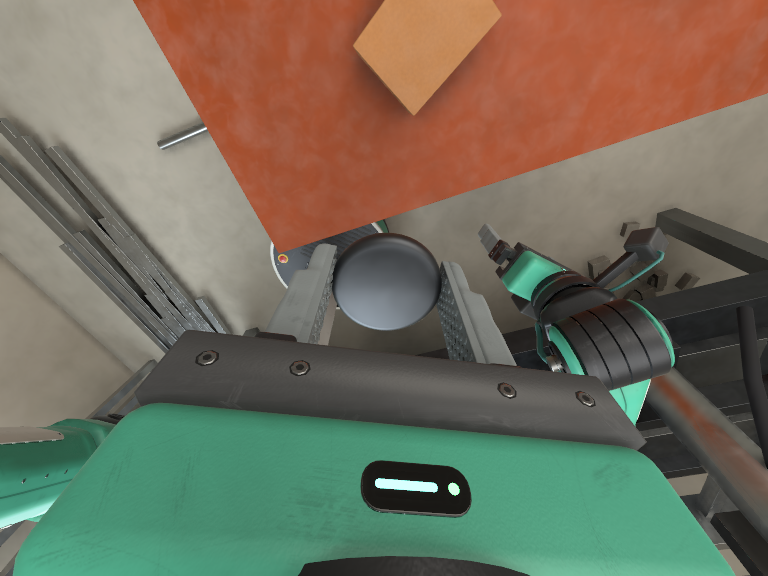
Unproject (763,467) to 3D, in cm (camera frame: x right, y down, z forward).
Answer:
(80.8, 38.2, 64.8)

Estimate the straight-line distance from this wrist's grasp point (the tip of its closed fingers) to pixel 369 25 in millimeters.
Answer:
447

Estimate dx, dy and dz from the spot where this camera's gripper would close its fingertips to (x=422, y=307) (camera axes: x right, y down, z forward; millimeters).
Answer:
(18, 20, -8)

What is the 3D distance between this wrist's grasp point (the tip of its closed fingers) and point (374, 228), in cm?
123.2

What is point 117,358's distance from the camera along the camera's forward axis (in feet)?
7.107

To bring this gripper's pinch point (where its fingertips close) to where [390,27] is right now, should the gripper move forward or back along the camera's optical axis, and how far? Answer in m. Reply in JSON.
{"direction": "forward", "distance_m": 0.265}

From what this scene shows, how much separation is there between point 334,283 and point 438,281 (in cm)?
5.1

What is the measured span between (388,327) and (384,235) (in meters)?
0.052

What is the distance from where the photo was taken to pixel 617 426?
0.071 meters

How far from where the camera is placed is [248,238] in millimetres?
1682

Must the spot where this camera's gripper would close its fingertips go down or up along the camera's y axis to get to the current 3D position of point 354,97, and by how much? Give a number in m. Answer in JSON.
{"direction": "up", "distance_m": 0.340}

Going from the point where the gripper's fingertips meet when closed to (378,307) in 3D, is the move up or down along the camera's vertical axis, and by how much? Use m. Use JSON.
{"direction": "down", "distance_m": 0.020}

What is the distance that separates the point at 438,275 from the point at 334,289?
0.170 feet

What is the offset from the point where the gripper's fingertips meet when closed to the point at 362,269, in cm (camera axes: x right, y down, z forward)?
(-1.2, 0.1, -2.0)

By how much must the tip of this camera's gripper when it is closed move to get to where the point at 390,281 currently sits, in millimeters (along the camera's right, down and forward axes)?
(1, 7, -16)

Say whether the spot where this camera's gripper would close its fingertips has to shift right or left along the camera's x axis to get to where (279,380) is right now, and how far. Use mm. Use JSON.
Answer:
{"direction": "left", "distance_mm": 25}

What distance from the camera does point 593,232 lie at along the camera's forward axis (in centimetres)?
166.5

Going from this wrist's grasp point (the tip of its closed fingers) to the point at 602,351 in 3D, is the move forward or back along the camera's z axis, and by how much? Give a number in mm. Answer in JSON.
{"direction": "forward", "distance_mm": 84}

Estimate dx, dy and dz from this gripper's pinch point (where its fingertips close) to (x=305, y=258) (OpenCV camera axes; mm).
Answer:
(-375, -130, 1282)

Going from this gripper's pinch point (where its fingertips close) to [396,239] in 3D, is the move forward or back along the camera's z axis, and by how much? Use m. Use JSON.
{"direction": "back", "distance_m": 0.026}
